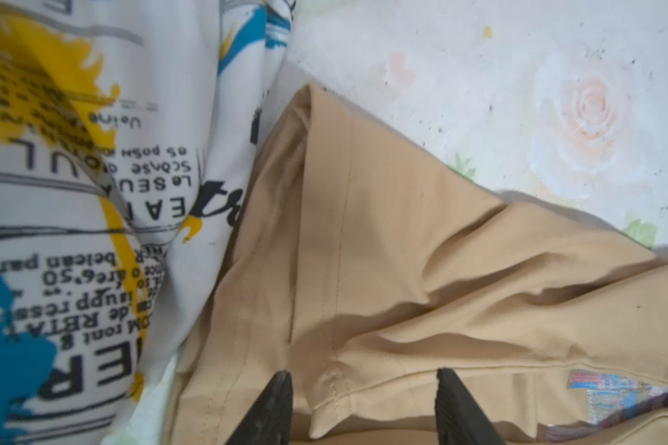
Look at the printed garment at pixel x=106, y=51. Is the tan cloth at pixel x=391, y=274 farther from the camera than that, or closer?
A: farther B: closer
A
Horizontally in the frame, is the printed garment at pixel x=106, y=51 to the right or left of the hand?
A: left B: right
A
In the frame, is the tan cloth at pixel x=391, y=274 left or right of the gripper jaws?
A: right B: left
A
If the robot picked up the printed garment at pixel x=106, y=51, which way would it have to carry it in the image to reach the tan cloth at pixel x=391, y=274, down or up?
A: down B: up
A
